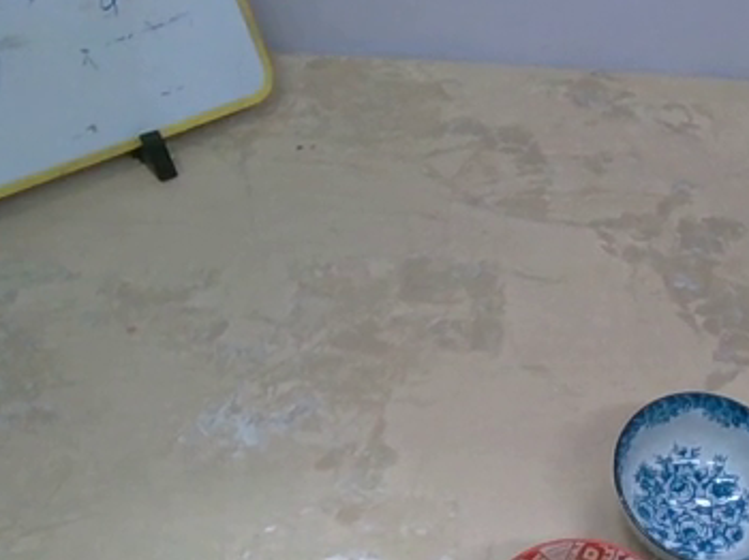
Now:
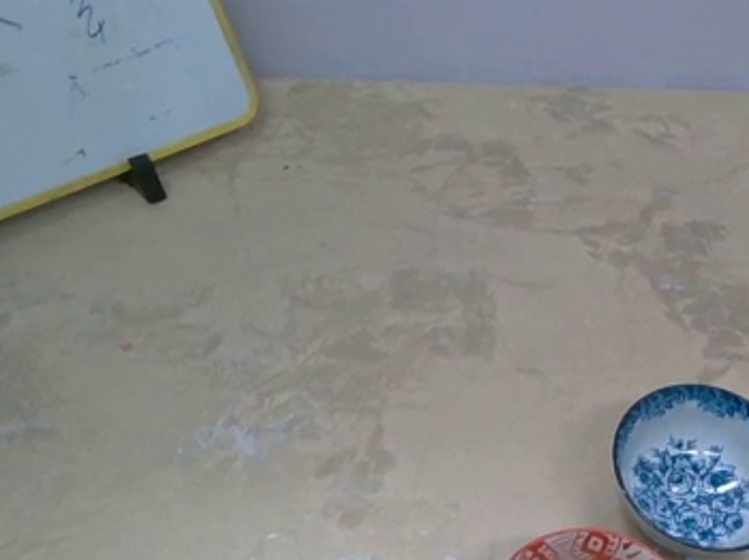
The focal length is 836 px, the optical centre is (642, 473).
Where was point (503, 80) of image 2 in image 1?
[525, 62]
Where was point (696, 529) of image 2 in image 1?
[695, 539]
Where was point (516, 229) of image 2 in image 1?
[530, 220]
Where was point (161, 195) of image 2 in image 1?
[172, 173]
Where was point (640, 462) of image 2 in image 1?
[642, 469]
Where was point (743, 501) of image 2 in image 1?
[744, 512]
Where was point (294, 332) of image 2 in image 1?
[300, 320]
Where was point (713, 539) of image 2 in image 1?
[711, 551]
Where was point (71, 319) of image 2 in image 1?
[77, 299]
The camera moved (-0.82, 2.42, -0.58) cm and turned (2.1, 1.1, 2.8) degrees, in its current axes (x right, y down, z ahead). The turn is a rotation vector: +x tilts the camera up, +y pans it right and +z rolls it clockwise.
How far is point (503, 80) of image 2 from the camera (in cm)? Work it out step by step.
Match in image 1: (525, 62)
Lens distortion: small
Corrected for the turn = (525, 62) rotated by (-2.1, -1.1, -2.8) degrees = (492, 105)
Disparity in y = 105 - 80 = 25 px
Pixels from centre = 105 - 473 = -368 px
Depth = (focal length * move down - pixels from centre * move ahead) / disparity = (836 * 2.42 - (-368) * (-0.58)) / 25 = (2023.12 - 213.44) / 25 = 1809.68 / 25 = 72.4 cm
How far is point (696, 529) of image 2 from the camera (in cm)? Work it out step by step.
Match in image 1: (695, 539)
Lens distortion: small
Corrected for the turn = (695, 539) rotated by (-2.1, -1.1, -2.8) degrees = (683, 568)
Disparity in y = 568 - 529 = 39 px
Pixels from centre = 568 - 473 = 95 px
Depth = (focal length * move down - pixels from centre * move ahead) / disparity = (836 * 2.42 - 95 * (-0.58)) / 39 = (2023.12 - (-55.1)) / 39 = 2078.22 / 39 = 53.3 cm
